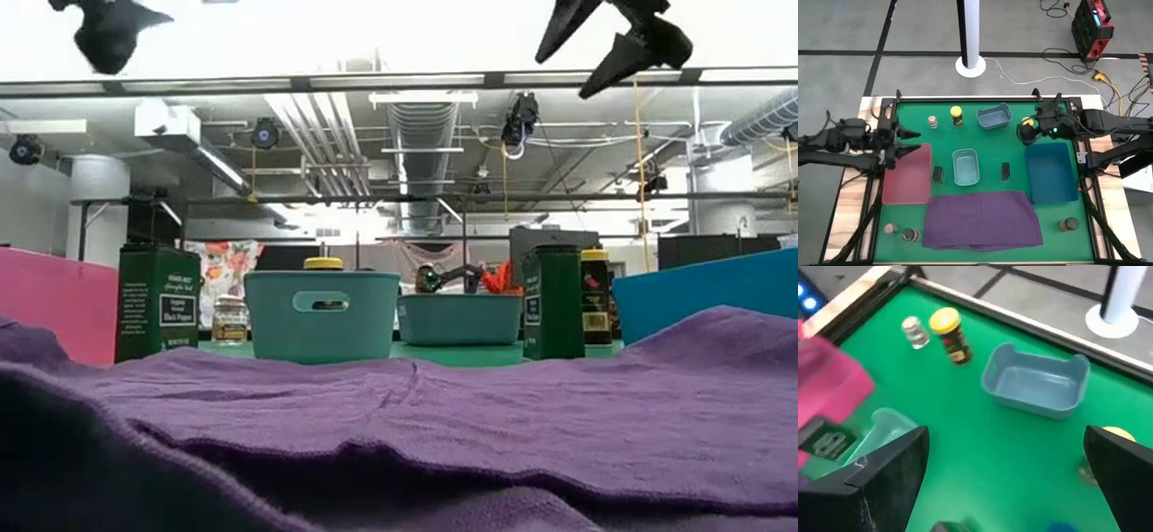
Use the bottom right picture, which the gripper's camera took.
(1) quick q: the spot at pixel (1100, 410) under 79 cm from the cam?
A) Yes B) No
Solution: A
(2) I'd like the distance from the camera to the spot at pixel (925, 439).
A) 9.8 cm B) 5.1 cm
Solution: A
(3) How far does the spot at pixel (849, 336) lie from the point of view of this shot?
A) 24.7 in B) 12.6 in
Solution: A
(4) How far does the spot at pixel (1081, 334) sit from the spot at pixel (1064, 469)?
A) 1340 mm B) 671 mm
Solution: A
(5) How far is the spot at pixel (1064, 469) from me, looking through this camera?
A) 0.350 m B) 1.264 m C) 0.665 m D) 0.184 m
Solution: A
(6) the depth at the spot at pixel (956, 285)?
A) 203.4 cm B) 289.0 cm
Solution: A
